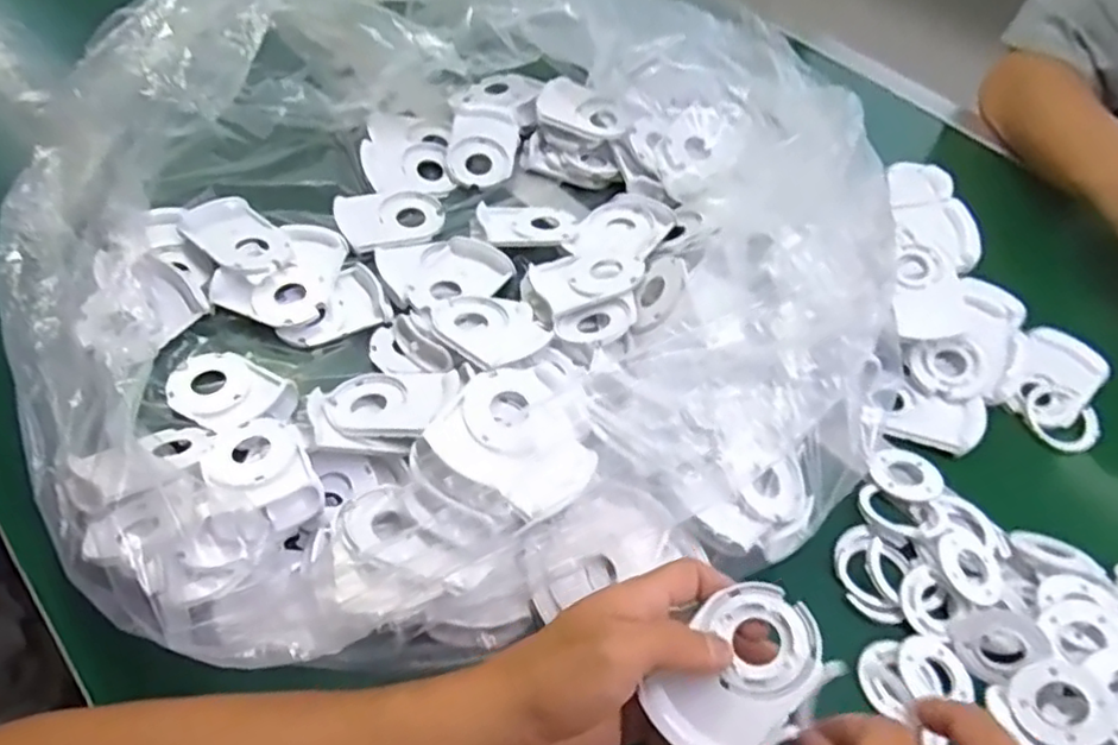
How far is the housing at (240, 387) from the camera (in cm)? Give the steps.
Edge pixels: (168, 405), (293, 384)
Physical size ≈ 8.3 cm
Size in pixels = √((293 - 168)² + (405 - 384)²) = 127 px
Focal length ≈ 730 px
Distance = focal length × physical size / size in pixels = 730 × 8.3 / 127 = 47.7 cm
